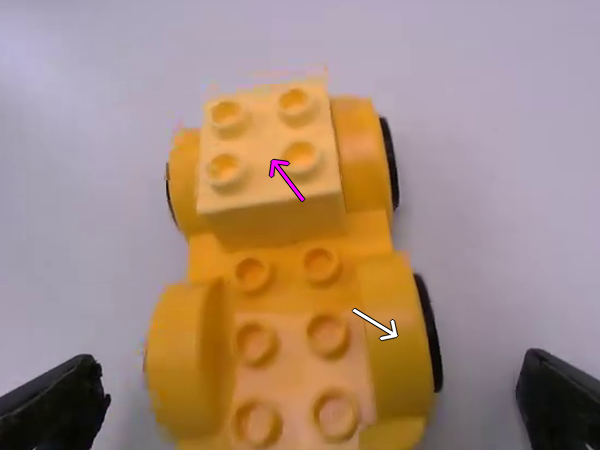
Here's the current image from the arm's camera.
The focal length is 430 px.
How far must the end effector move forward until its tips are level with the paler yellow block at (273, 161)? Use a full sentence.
The approach-axis offset between the TCP and the paler yellow block at (273, 161) is 1.7 centimetres.
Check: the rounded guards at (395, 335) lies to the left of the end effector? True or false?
False
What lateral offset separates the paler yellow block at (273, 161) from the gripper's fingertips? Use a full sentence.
To be in line with the paler yellow block at (273, 161), the fingertips should slide 0.8 centimetres left.
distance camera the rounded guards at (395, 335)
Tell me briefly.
The depth of the rounded guards at (395, 335) is 7.5 centimetres.
